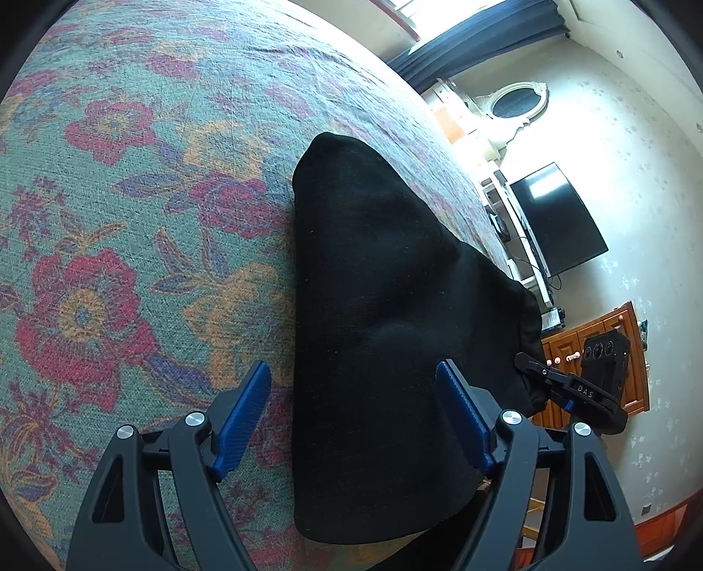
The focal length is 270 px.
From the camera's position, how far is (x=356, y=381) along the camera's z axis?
4.32 inches

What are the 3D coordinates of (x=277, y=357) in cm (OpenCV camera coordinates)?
(-4.0, 3.3, 13.7)

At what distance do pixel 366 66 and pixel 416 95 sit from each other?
0.637m

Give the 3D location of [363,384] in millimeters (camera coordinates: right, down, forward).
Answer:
(4, 38, 110)

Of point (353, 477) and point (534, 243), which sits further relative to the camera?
point (534, 243)

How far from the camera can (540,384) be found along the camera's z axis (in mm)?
226

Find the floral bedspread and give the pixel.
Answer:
(110, 246)

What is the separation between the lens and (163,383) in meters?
0.090

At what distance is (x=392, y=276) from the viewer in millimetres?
148

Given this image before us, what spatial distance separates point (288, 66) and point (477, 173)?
212.6cm

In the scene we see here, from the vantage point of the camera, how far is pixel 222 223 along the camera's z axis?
0.139 meters

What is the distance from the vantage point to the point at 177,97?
138 millimetres

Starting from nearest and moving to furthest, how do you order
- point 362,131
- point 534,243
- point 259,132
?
point 259,132
point 362,131
point 534,243

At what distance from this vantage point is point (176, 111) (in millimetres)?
135

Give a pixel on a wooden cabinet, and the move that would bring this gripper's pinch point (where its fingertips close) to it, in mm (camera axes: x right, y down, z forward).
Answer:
(571, 343), offset (1234, 238, 1001)

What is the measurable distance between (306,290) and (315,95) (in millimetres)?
331

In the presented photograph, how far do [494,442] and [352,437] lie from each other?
0.190 feet

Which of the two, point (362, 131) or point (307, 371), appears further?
point (362, 131)

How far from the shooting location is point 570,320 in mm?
1432

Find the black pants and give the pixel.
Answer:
(387, 316)

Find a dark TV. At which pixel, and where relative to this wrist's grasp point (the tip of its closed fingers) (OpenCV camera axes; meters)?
[558,224], offset (1.425, -0.522, 1.291)
